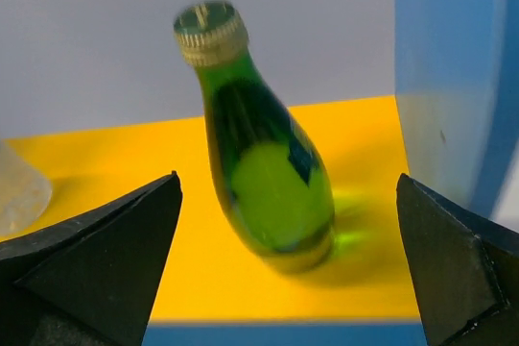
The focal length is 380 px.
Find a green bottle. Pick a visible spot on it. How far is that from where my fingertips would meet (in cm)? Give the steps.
Where the fingertips would meet: at (286, 185), depth ≈ 14.9 cm
Green bottle: at (270, 178), depth ≈ 19.5 cm
Forward = object depth - fingertip depth = 19.5 - 14.9 = 4.6 cm
Right of the fingertips ≈ -1.0 cm
Down from the fingertips ≈ 0.2 cm
Total distance = √(forward² + right² + down²) = √(4.6² + (-1.0)² + 0.2²) = 4.7 cm
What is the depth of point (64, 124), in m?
0.684
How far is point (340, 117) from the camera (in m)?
0.356
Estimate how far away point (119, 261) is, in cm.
10.1
